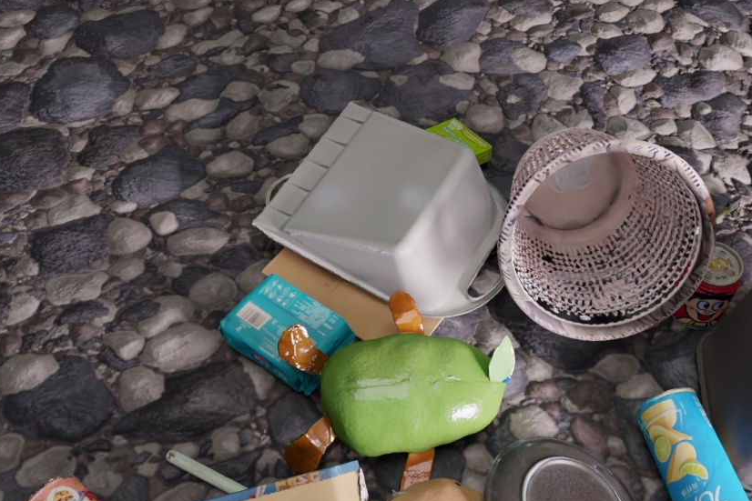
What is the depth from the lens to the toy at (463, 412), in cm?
87.0
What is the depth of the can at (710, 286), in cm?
95.8
